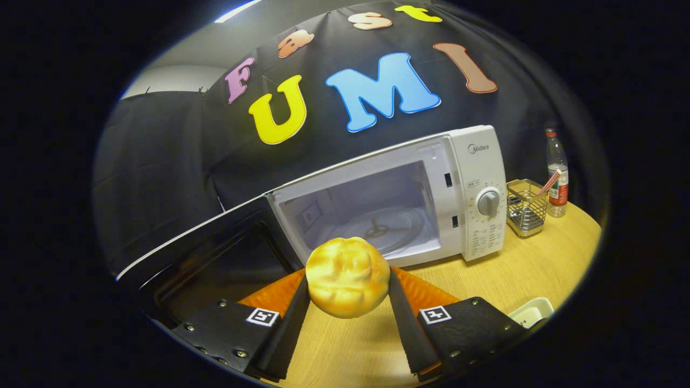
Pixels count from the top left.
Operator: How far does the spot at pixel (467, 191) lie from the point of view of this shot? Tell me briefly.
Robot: 19.0 cm.
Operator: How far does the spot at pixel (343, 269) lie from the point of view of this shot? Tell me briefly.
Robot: 11.5 cm.
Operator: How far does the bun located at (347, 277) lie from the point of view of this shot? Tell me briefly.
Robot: 11.1 cm.
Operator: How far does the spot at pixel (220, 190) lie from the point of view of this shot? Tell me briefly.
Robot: 79.7 cm.
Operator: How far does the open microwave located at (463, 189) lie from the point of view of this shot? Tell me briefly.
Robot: 19.0 cm.
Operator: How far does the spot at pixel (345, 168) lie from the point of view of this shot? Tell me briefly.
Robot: 22.8 cm.
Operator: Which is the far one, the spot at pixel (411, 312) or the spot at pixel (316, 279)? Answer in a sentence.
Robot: The farther one is the spot at pixel (316, 279).
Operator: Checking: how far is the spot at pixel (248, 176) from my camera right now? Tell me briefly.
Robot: 72.0 cm or so.
